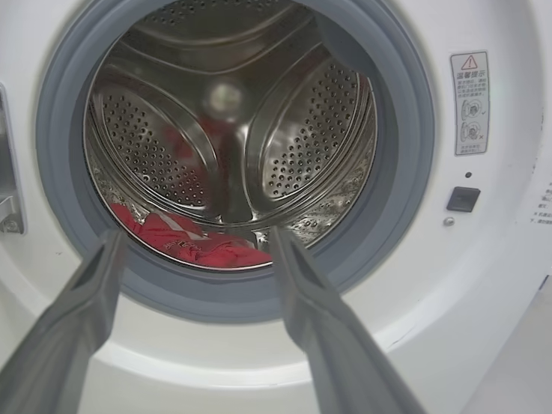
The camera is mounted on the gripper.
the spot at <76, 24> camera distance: 26.0 cm
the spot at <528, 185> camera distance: 33.8 cm
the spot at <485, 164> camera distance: 34.7 cm
